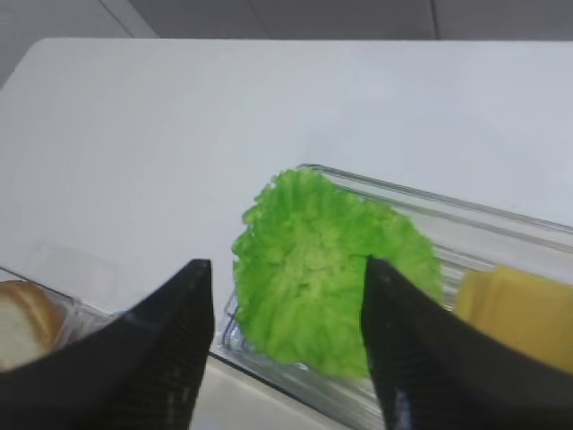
Question: How far from the camera would you say point (150, 217) is? Report lengths in centimetres. Just the number.
Answer: 43.6

Question: what is distance of the lettuce near (328, 269) to the camera
Report lengths in centimetres. Just the number.
Answer: 28.5

Question: How far does point (340, 64) lie from the point of view of this shot? Report lengths in centimetres. Just the number.
Answer: 43.3

